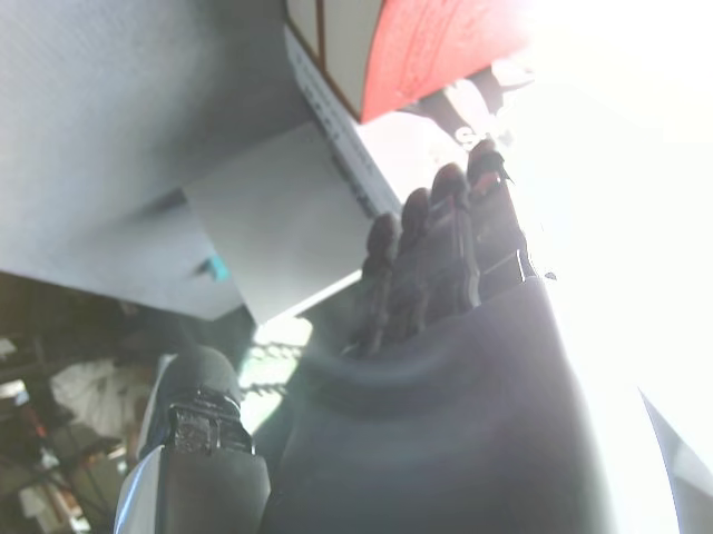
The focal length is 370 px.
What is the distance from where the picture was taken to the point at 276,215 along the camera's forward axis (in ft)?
1.069

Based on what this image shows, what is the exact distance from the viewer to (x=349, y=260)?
12.39 inches

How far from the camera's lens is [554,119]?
0.261 meters

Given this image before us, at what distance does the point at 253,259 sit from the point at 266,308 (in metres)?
0.045

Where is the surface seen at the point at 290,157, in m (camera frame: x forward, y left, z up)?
(0.337, 0.084, 0.117)

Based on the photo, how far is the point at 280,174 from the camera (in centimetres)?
33.4

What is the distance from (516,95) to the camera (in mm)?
260

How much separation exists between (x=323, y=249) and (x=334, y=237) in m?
0.014

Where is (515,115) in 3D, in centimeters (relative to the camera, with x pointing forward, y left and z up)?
(25.7, -9.4, 11.9)

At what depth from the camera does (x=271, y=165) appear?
1.105 ft

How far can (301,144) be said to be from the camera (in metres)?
0.339

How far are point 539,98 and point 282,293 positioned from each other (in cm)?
24.7

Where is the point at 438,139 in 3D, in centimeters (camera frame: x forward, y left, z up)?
(24.2, -3.8, 9.6)

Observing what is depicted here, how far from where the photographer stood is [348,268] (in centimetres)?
31.4

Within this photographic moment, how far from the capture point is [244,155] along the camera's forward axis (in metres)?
0.340
